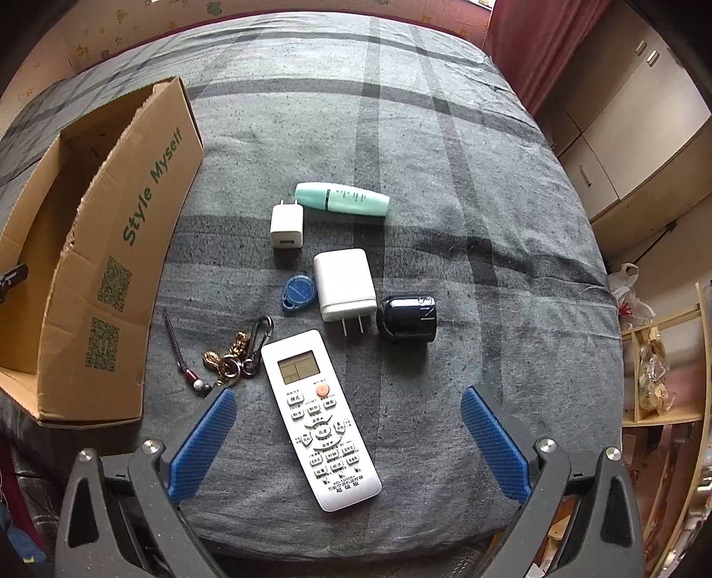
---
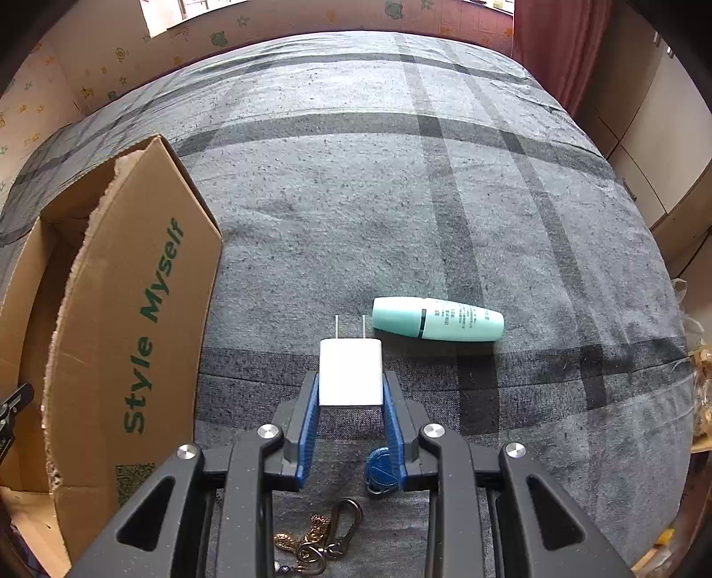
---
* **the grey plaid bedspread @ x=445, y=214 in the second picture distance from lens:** 21.8 cm
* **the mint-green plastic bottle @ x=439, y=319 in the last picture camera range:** 16.3 cm
